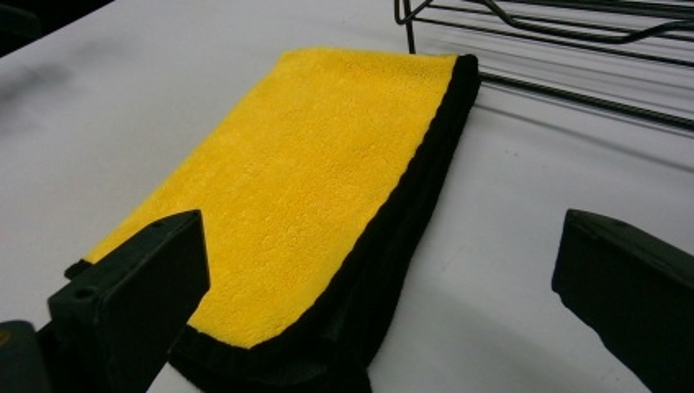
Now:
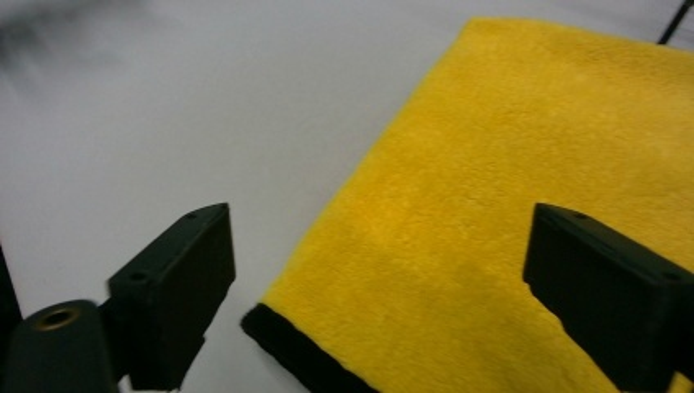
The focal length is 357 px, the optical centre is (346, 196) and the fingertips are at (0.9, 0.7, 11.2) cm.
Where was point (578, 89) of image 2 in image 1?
[336, 89]
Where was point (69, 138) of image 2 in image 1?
out of view
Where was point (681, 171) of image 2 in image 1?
[381, 130]
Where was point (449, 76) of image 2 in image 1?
[255, 94]
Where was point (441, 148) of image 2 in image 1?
[237, 143]
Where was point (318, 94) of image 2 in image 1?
[177, 124]
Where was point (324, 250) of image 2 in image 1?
[140, 222]
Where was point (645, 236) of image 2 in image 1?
[350, 176]
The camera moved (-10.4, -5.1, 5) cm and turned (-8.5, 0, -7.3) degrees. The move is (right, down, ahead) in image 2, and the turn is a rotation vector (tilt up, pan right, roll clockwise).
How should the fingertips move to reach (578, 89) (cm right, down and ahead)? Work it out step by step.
Same point in image 1: (336, 89)
Lens distortion: small
Corrected for the turn = (336, 89) rotated by (8.5, 0, 7.3) degrees = (353, 28)
Parallax in x = 353 - 578 = -225 px
Pixels from centre = 353 - 346 = 7 px
Depth = (focal length * move right - pixels from centre * move ahead) / parallax = (357 * (-10.4) - 7 * 5) / (-225) = (-3712.8 - 35) / (-225) = -3747.8 / (-225) = 16.7 cm
Right of the camera = (x - centre x) * depth / focal length = (578 - 346) * 16.7 / 357 = 10.9 cm
Down from the camera = (y - centre y) * depth / focal length = (89 - 196) * 16.7 / 357 = -5.0 cm
Offset = (right, down, depth) - fingertips = (10.9, -5.0, 16.7) - (0.9, 0.7, 11.2) = (10.0, -5.7, 5.5) cm
Between the fingers? no
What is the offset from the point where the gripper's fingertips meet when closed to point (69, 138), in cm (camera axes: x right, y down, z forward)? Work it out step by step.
Same point in image 1: out of view, so can't triangulate
Depth by eye ~ 22.7 cm
Right of the camera ~ -17.8 cm
Down from the camera ~ -3.7 cm
Offset = (right, down, depth) - fingertips = (-17.8, -3.7, 22.7) - (0.9, 0.7, 11.2) = (-18.7, -4.4, 11.5) cm
Between the fingers? no
